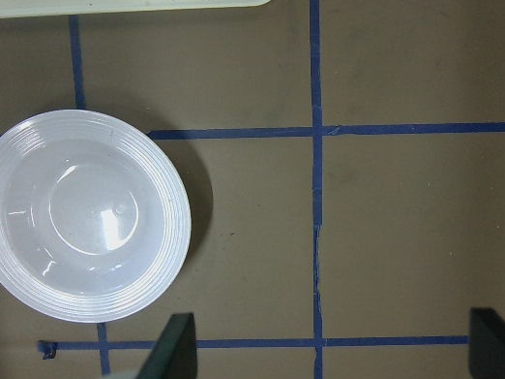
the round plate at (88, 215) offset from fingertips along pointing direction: 32.0cm
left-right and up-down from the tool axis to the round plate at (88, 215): left by 23.6cm, then down by 4.0cm
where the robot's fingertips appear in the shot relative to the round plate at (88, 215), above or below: below
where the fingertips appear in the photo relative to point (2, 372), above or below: above
